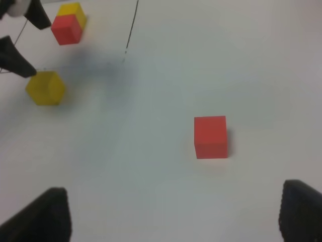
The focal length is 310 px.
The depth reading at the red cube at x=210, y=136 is 37.3 centimetres.
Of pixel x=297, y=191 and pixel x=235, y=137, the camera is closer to pixel x=297, y=191.
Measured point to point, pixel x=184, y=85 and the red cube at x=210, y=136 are 13.1 centimetres apart.
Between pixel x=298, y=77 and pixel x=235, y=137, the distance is 13.9 centimetres.
